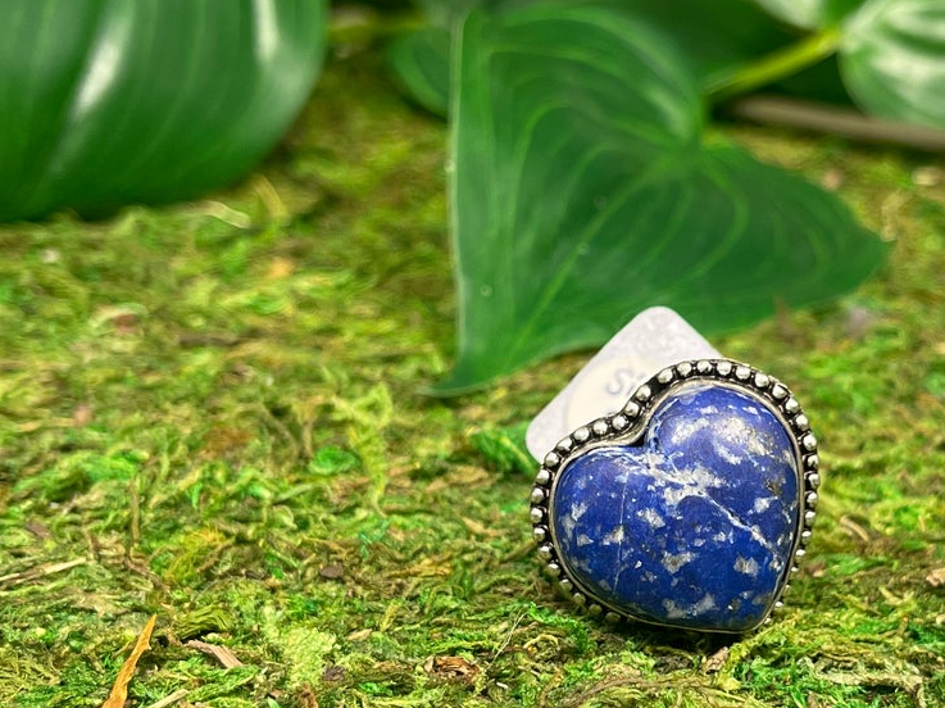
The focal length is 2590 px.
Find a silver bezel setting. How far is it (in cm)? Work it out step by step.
Pixel: (635, 431)
Edge pixels: (541, 566), (799, 399)
Apparent size = √((799 − 541)² + (566 − 399)²) = 307 px
Real size ≈ 2.5 cm
Distance = focal length × real size / apparent size = 2590 × 2.5 / 307 = 21.1 cm
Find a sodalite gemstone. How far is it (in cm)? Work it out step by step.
Pixel: (685, 513)
Edge pixels: (586, 588), (789, 431)
Apparent size = √((789 − 586)² + (588 − 431)²) = 257 px
Real size ≈ 2.1 cm
Distance = focal length × real size / apparent size = 2590 × 2.1 / 257 = 21.2 cm
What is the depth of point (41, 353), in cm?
25.4
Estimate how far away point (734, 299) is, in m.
0.261
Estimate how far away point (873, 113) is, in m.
0.302
